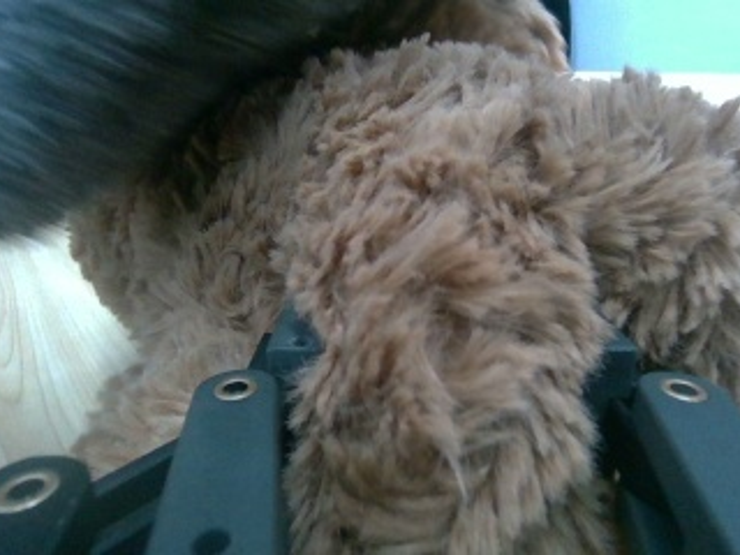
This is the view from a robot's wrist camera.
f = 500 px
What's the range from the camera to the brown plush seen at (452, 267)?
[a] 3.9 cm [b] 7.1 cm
b
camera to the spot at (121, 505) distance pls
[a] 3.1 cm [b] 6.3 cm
b
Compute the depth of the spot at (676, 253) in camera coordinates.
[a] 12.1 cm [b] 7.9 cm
b
